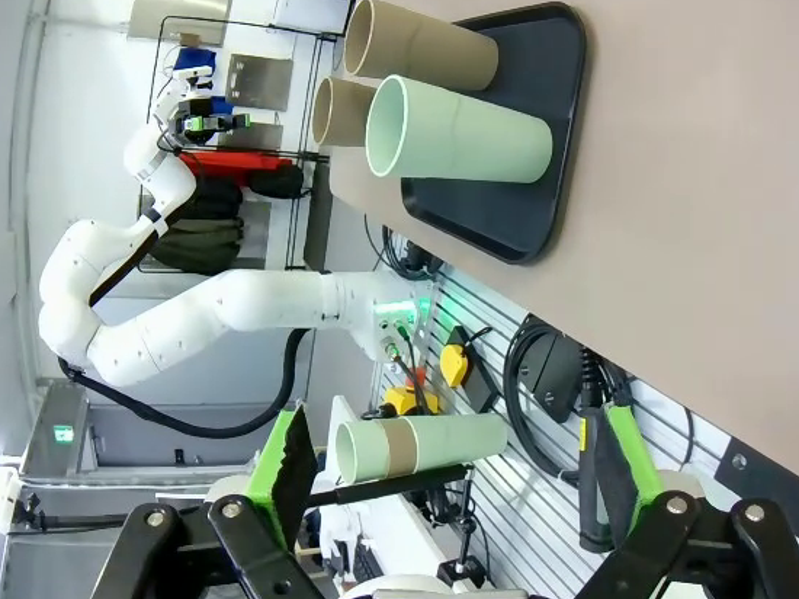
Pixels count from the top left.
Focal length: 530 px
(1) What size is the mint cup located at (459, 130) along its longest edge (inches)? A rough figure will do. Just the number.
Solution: 7
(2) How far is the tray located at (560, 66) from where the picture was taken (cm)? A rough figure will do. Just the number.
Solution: 47
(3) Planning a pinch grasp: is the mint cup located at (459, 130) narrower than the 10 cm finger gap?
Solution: Yes.
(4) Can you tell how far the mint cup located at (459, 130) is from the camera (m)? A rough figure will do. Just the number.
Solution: 0.42
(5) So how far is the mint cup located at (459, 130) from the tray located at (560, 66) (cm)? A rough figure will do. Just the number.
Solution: 14
